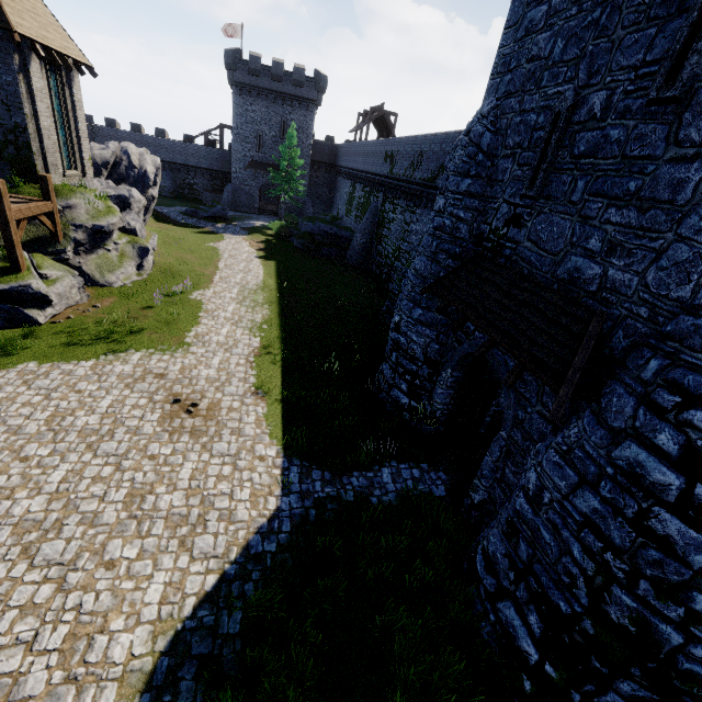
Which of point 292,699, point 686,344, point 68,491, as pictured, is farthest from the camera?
point 68,491

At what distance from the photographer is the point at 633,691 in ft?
17.0

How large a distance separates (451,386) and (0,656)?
11.2 m

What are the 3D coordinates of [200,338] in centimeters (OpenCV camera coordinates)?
(-646, -54, 1502)

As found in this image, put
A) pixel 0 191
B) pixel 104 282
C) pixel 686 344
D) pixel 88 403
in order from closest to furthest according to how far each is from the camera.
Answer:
pixel 686 344 → pixel 88 403 → pixel 0 191 → pixel 104 282

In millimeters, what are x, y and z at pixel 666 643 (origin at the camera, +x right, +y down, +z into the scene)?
(4296, 3982, 4781)

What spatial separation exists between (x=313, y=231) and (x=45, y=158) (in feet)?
68.9

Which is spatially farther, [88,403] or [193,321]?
[193,321]

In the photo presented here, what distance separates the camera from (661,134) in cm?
562

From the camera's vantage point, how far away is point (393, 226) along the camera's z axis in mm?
26359

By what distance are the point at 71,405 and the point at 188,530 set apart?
5733 mm

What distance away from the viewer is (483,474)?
9102 millimetres

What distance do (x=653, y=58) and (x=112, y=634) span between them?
1322 cm

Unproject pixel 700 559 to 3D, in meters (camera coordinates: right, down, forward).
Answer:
(4.37, 2.62, 4.39)

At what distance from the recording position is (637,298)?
5828 mm

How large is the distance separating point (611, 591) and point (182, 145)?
187 feet

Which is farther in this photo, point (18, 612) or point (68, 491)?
point (68, 491)

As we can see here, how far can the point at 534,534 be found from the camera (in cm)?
661

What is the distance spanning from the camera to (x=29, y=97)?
51.2ft

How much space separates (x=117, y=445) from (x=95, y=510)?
197 centimetres

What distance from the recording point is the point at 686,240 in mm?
5207

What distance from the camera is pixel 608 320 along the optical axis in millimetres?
6301

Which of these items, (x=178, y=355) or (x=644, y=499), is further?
(x=178, y=355)
